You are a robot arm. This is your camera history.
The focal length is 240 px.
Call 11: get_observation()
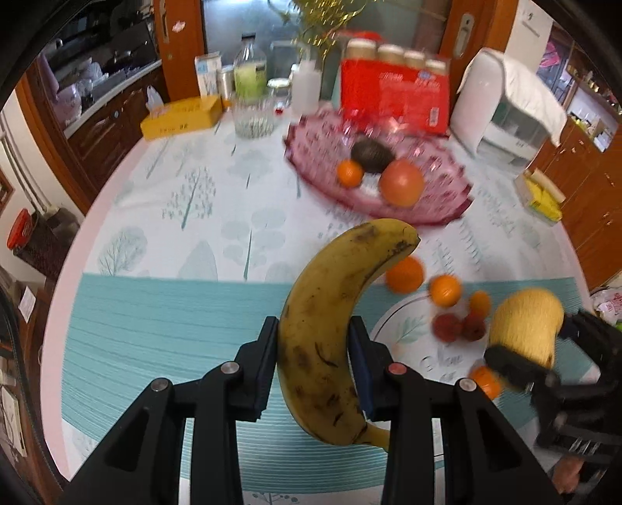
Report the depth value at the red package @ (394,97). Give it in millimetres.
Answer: 363 mm
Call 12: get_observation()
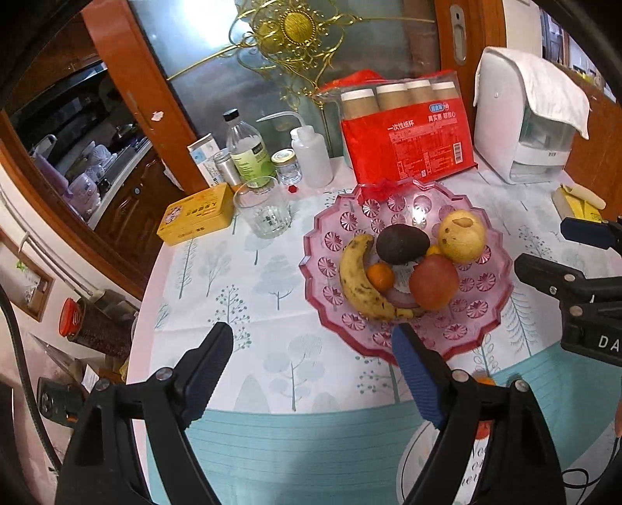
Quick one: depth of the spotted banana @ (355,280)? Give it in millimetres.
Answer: 283 mm
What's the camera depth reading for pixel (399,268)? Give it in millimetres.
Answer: 331 mm
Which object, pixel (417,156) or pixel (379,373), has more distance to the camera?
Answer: pixel (417,156)
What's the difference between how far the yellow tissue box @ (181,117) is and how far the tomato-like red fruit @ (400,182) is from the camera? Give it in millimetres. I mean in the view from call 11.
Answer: 105 mm
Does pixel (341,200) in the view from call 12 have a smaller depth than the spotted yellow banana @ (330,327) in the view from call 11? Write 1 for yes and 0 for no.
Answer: 0
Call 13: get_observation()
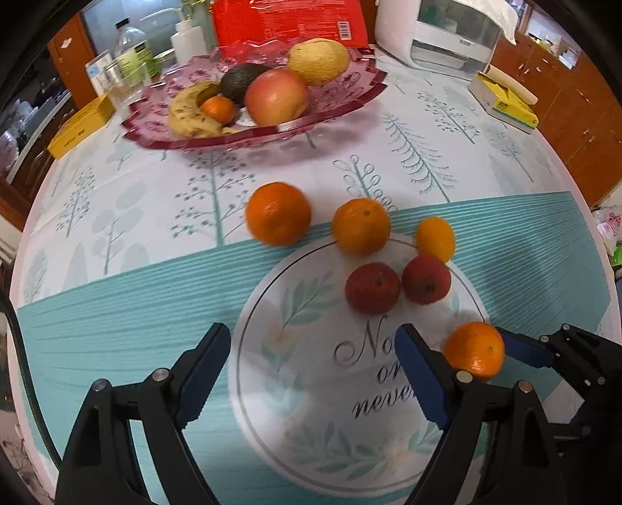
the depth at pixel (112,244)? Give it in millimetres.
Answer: 178 mm
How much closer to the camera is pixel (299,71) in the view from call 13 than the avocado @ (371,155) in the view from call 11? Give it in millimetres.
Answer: 141 mm
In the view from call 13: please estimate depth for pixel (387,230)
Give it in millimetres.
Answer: 154 mm
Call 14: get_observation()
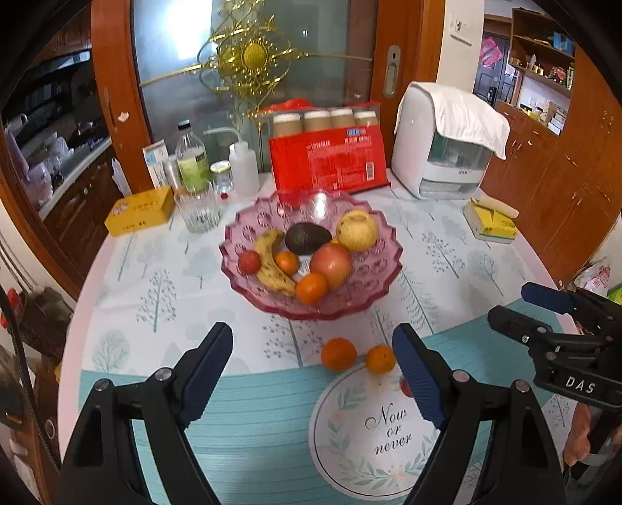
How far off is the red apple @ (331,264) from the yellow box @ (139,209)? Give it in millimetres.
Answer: 461 mm
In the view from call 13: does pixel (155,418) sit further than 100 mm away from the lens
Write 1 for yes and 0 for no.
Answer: 0
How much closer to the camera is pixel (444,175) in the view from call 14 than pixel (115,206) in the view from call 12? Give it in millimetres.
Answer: 497 mm
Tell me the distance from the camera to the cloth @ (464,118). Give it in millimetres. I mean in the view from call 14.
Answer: 368 mm
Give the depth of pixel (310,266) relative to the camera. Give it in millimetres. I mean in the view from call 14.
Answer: 352 mm
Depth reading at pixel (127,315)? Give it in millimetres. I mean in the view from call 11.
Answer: 224 mm
